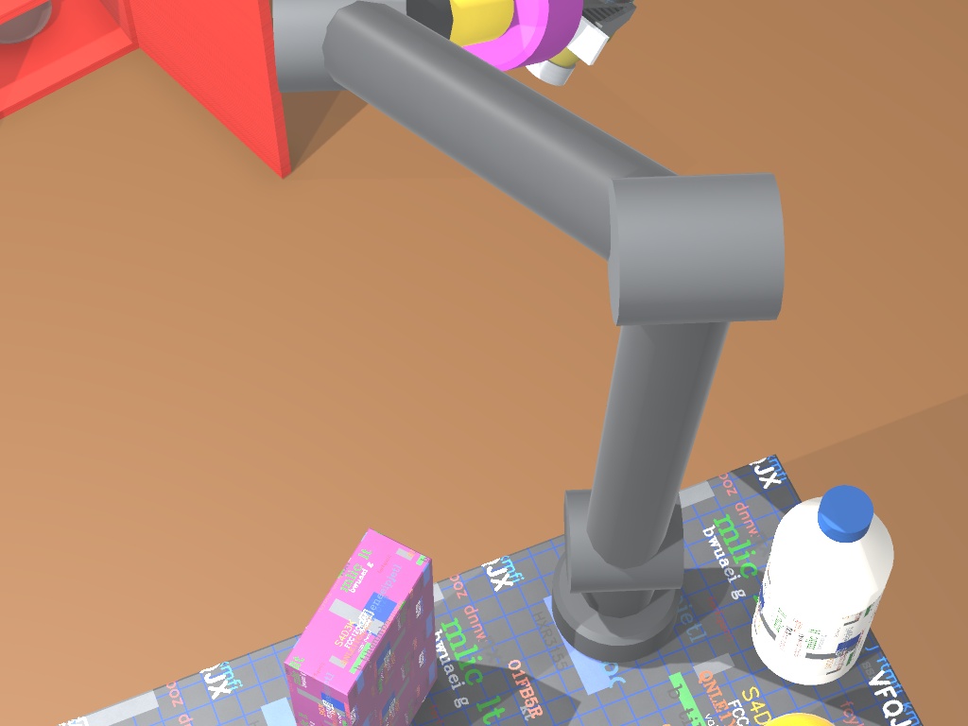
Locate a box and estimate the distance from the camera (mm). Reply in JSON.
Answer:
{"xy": [368, 641], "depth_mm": 1192}

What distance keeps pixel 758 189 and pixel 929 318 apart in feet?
5.376

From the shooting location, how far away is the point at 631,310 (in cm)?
88.7

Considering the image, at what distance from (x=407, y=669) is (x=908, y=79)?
1.560 meters

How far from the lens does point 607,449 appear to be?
1122 millimetres

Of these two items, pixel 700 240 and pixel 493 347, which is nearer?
pixel 700 240

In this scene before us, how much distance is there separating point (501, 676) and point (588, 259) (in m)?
1.193

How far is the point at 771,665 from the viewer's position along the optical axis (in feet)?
4.477

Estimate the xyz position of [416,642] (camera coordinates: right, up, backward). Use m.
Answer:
(-0.039, -0.161, -1.272)

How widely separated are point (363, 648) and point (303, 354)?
127.9 cm

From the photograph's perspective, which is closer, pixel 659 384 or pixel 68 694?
pixel 659 384

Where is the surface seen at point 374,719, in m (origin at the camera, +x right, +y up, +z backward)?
(-0.063, -0.204, -1.260)

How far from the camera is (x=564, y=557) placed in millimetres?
1373

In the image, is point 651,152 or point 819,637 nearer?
point 819,637

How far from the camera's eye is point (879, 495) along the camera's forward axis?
2.363m

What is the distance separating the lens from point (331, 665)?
1.185 meters

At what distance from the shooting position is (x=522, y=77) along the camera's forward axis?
8.682ft

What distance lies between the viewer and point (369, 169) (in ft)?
8.458
